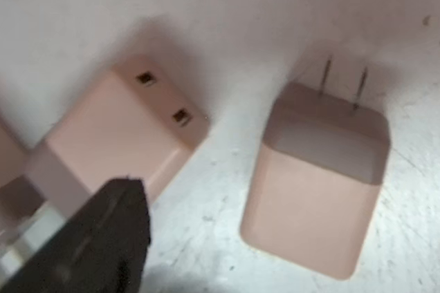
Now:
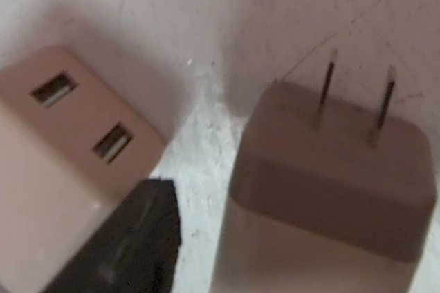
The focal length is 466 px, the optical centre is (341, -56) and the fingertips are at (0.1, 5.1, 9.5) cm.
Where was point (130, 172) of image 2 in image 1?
[193, 135]
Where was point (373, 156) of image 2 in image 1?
[352, 121]
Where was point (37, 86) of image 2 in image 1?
[138, 75]
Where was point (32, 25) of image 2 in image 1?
[126, 42]
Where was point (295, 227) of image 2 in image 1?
[305, 153]
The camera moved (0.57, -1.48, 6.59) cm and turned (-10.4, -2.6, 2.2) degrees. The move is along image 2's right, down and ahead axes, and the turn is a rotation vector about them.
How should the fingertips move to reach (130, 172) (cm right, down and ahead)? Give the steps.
Match in image 1: (193, 135)
Lens distortion: small
With the camera's turn undone = (193, 135) rotated by (10.4, 2.6, -2.2) degrees = (229, 45)
Shift in y = 45 - 172 = -127 px
Pixels from centre = 45 - (-56) = 101 px
Depth = (focal length * move down - pixels from centre * move ahead) / shift = (466 * (-1.48) - 101 * 6.59) / (-127) = (-689.68 - 665.59) / (-127) = -1355.27 / (-127) = 10.7 cm
Right of the camera: about -4.8 cm
Down from the camera: about 4.9 cm
From the fingertips = (right, down, depth) - fingertips = (-4.8, 4.9, 10.7) - (0.1, 5.1, 9.5) = (-4.9, -0.2, 1.2) cm
Between the fingers? maybe
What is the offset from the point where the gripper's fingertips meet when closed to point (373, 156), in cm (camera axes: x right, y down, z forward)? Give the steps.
Match in image 1: (352, 121)
Lens distortion: small
With the camera's turn undone = (352, 121) rotated by (10.4, 2.6, -2.2) degrees = (377, 29)
Shift in y = 29 - 156 = -127 px
Pixels from centre = 29 - (-56) = 85 px
Depth = (focal length * move down - pixels from centre * move ahead) / shift = (466 * (-1.48) - 85 * 6.59) / (-127) = (-689.68 - 560.15) / (-127) = -1249.83 / (-127) = 9.8 cm
Right of the camera: about 0.7 cm
Down from the camera: about 4.2 cm
From the fingertips = (right, down, depth) - fingertips = (0.7, 4.2, 9.8) - (0.1, 5.1, 9.5) = (0.6, -0.9, 0.3) cm
Between the fingers? maybe
